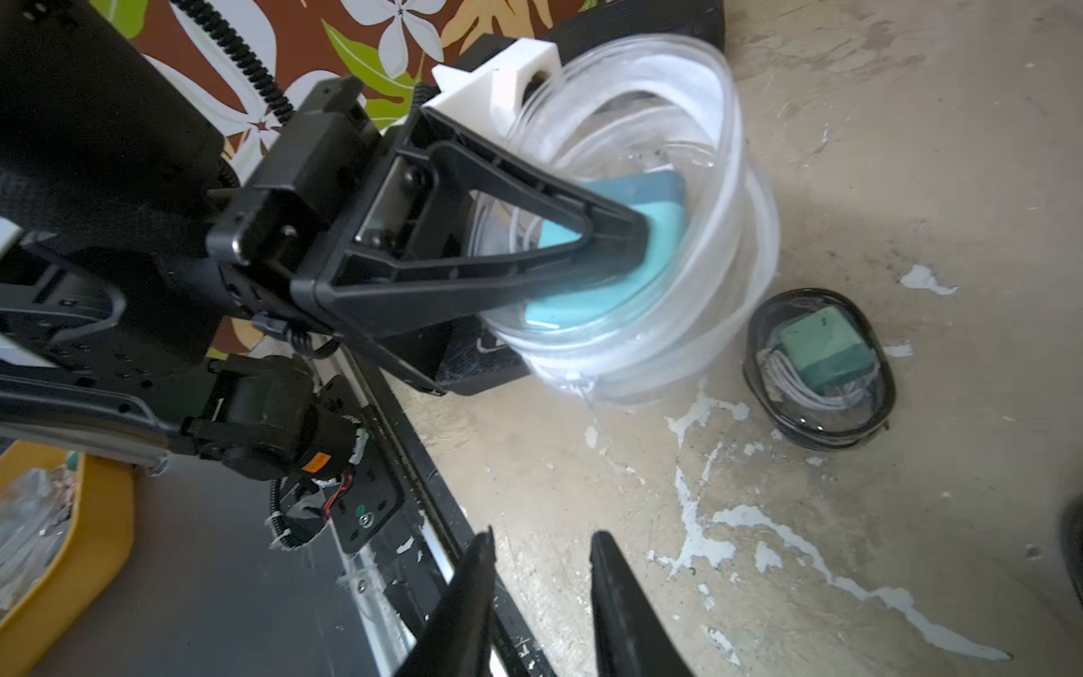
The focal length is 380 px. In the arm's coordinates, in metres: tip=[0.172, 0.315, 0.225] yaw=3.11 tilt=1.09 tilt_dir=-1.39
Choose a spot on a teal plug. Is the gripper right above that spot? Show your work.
Teal plug: pixel (666, 232)
Going straight down, the gripper lands at: (658, 588)
Offset right in the picture ≈ 0.044 m
Offset up in the picture ≈ 0.063 m
Picture right, in the arm's axes = (cos(yaw), sin(yaw)) = (cos(3.11), sin(3.11)) = (-1.000, 0.032)
Picture up, in the arm's axes = (-sin(yaw), cos(yaw)) = (-0.032, -1.000)
Move = offset right × picture right + offset up × picture up = 0.044 × (-1.000, 0.032) + 0.063 × (-0.032, -1.000) = (-0.046, -0.062) m
New position = tip + move = (0.172, 0.315) + (-0.046, -0.062) = (0.126, 0.253) m
Length of the move = √((-0.046)² + (-0.062)²) = 0.077 m
Lined up (within 0.02 m)? 0.077 ≥ 0.02, so no
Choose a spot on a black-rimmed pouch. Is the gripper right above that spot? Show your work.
Black-rimmed pouch: pixel (822, 370)
Going straight down, the gripper lands at: (658, 588)
Offset right in the picture ≈ 0.130 m
Offset up in the picture ≈ 0.116 m
Picture right, in the arm's axes = (cos(yaw), sin(yaw)) = (cos(3.11), sin(3.11)) = (-1.000, 0.032)
Picture up, in the arm's axes = (-sin(yaw), cos(yaw)) = (-0.032, -1.000)
Move = offset right × picture right + offset up × picture up = 0.130 × (-1.000, 0.032) + 0.116 × (-0.032, -1.000) = (-0.134, -0.112) m
New position = tip + move = (0.172, 0.315) + (-0.134, -0.112) = (0.038, 0.203) m
Length of the move = √((-0.134)² + (-0.112)²) = 0.175 m
Lined up (within 0.02 m)? 0.175 ≥ 0.02, so no
